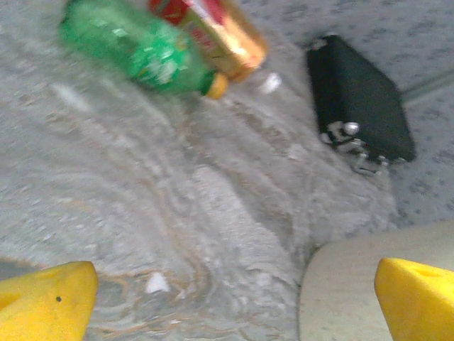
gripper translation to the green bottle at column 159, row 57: left 3 inches, up 2 inches, forward 8 inches
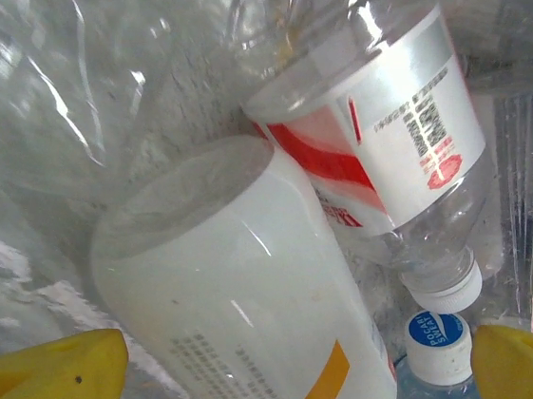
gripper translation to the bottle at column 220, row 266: left 1 inch, up 1 inch, forward 0 inches
